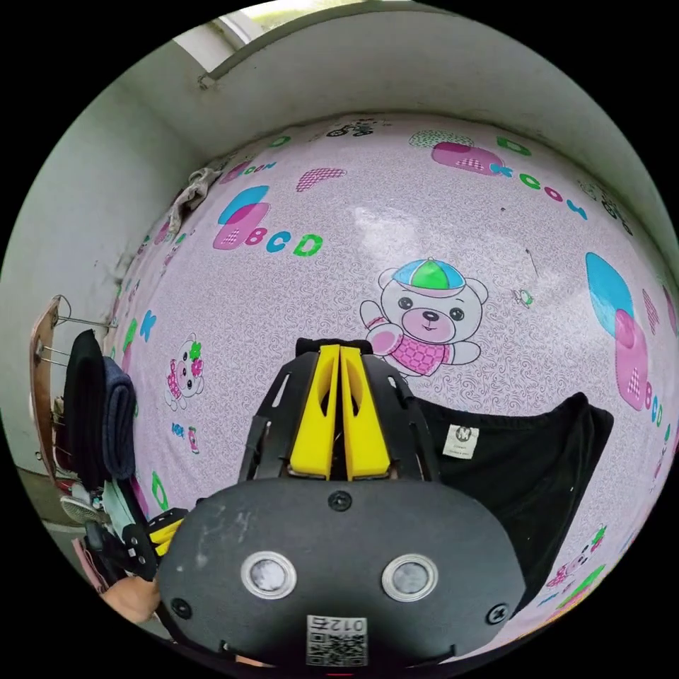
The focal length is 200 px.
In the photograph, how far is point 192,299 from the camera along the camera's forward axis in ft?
1.63

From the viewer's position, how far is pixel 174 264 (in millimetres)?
632

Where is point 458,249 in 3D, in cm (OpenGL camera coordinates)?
(21.2, 17.7, -29.3)

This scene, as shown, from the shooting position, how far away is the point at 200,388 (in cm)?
39.6

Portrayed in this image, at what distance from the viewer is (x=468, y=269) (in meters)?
0.28

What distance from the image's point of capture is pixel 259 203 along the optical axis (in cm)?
52.1

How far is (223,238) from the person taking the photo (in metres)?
0.53

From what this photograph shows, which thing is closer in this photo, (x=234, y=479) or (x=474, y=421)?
(x=474, y=421)

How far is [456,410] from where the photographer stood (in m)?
0.24

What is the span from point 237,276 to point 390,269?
371 mm

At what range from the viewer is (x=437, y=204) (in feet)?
1.07

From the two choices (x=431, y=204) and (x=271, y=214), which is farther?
(x=271, y=214)

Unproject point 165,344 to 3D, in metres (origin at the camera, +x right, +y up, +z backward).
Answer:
(-0.580, 0.015, -0.504)

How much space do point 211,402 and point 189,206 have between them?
112.6 cm

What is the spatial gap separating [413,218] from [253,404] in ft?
1.57

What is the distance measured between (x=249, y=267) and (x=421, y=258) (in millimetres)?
393

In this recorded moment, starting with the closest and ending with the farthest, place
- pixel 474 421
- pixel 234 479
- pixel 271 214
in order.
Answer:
pixel 474 421 < pixel 234 479 < pixel 271 214

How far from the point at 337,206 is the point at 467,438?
52.8 centimetres

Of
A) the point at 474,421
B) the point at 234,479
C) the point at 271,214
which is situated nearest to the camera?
the point at 474,421

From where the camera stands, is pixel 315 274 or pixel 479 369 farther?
pixel 315 274

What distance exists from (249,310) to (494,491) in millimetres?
554

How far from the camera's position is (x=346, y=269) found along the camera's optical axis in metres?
0.35

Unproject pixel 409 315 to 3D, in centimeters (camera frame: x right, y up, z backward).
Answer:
(10.8, 5.1, -29.6)
